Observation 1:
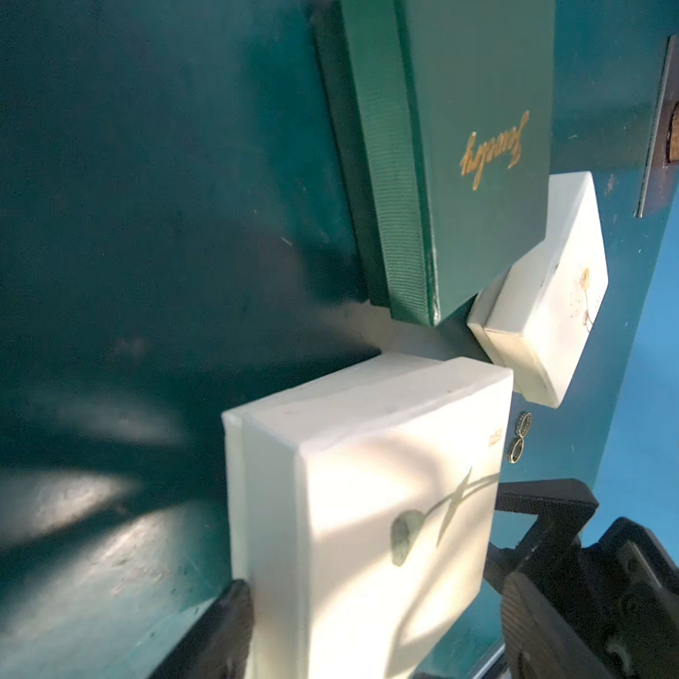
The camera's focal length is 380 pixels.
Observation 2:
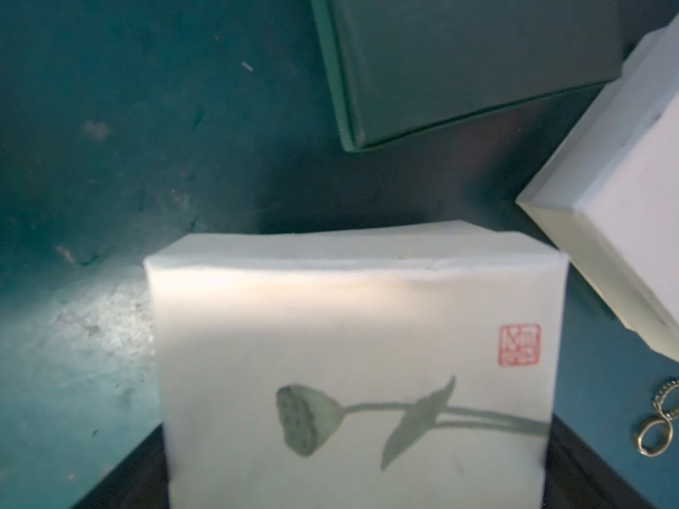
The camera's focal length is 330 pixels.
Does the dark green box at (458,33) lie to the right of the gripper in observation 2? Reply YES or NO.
YES

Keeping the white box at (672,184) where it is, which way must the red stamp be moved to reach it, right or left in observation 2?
right

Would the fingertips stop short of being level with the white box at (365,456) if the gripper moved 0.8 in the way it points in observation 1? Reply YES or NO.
NO

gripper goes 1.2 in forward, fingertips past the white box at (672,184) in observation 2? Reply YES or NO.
NO

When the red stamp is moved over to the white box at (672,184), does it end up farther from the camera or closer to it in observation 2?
farther

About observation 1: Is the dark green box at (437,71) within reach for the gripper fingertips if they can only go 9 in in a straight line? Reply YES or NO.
YES

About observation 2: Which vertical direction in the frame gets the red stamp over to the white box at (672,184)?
up

